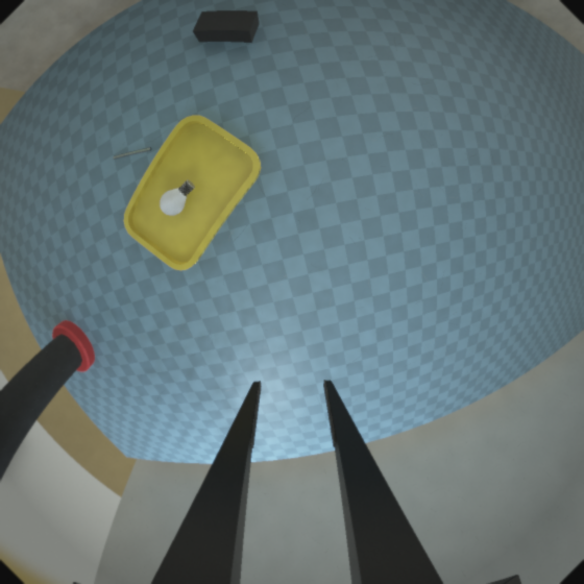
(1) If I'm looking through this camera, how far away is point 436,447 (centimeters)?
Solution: 35.7 cm
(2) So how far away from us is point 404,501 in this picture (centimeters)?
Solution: 28.5 cm
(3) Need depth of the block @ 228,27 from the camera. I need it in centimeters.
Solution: 13.3 cm
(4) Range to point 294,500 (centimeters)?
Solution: 34.4 cm
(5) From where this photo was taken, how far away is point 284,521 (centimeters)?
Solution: 30.3 cm
